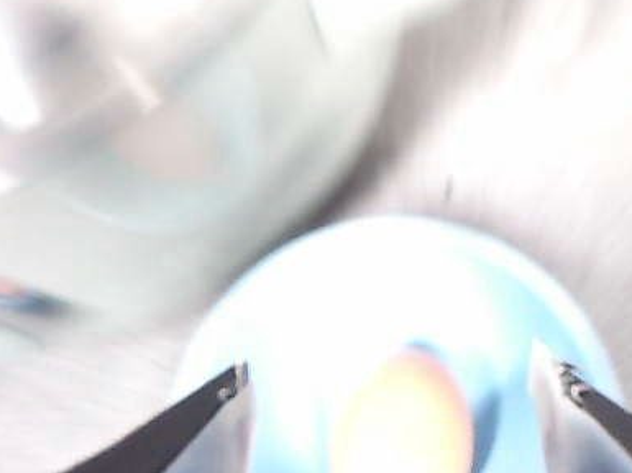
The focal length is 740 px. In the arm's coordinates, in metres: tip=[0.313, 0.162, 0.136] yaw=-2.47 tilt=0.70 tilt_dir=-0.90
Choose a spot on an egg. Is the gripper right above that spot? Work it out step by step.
Egg: pixel (404, 450)
Where the gripper would land: (395, 420)
Offset right in the picture ~ 0.002 m
Offset up in the picture ~ -0.008 m
Picture right, in the arm's axes = (cos(yaw), sin(yaw)) = (cos(-2.47), sin(-2.47)) = (-0.783, -0.622)
Picture up, in the arm's axes = (-sin(yaw), cos(yaw)) = (0.622, -0.783)
Move = offset right * picture right + offset up * picture up = 0.002 * (-0.783, -0.622) + (-0.008) * (0.622, -0.783) = (-0.007, 0.005) m
Goal = tip + move = (0.313, 0.162) + (-0.007, 0.005) = (0.306, 0.167) m
Distance to move = sqrt((-0.007)**2 + 0.005**2) = 0.009 m
Lined up (within 0.02 m)? 0.009 < 0.02, so yes
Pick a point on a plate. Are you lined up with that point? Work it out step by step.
Plate: pixel (273, 322)
Where the gripper would land: (395, 420)
Offset right in the picture ~ -0.037 m
Offset up in the picture ~ 0.028 m
Picture right, in the arm's axes = (cos(yaw), sin(yaw)) = (cos(-2.47), sin(-2.47)) = (-0.783, -0.622)
Picture up, in the arm's axes = (-sin(yaw), cos(yaw)) = (0.622, -0.783)
Move = offset right * picture right + offset up * picture up = -0.037 * (-0.783, -0.622) + 0.028 * (0.622, -0.783) = (0.046, 0.001) m
Goal = tip + move = (0.313, 0.162) + (0.046, 0.001) = (0.359, 0.163) m
Distance to move = sqrt(0.046**2 + 0.001**2) = 0.046 m
Lined up (within 0.02 m)? 0.046 >= 0.02, so no
